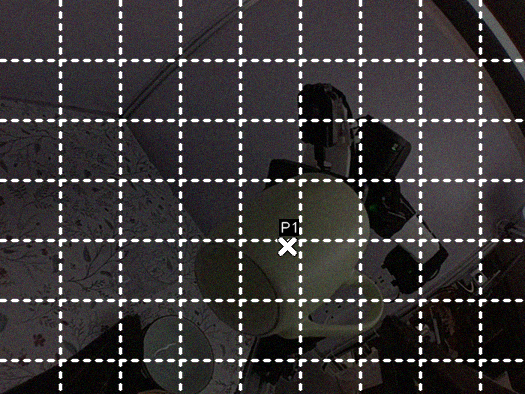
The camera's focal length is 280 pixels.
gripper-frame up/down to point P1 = 0.9cm up
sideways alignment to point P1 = 1.2cm to the right
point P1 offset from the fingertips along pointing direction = 4.4cm
